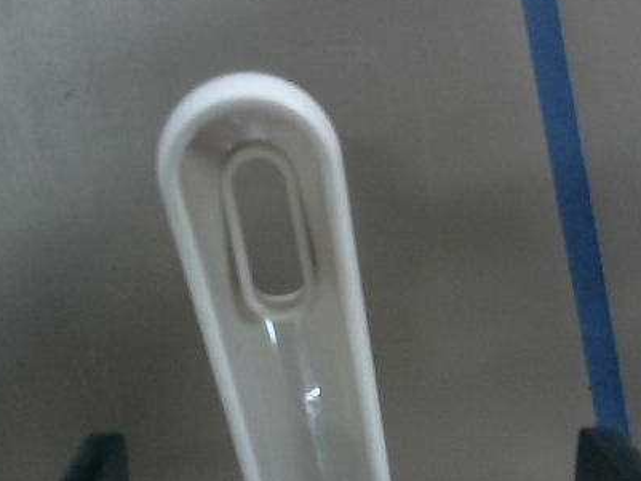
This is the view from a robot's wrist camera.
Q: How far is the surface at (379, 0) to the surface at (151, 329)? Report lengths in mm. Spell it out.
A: One hundred nineteen millimetres.
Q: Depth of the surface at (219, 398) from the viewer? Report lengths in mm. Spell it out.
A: Two hundred thirty-three millimetres.
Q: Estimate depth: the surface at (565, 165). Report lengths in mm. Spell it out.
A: Two hundred twenty-two millimetres.
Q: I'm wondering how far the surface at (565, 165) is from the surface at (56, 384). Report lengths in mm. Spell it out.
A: One hundred sixty-nine millimetres.
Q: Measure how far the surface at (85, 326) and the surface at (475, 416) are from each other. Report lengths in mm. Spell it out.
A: One hundred twenty-five millimetres.
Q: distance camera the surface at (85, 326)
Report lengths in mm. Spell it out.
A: Two hundred twenty-eight millimetres.
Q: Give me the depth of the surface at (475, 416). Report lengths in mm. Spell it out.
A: Two hundred thirty-five millimetres.
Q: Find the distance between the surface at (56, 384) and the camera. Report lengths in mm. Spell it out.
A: Two hundred thirty-one millimetres.
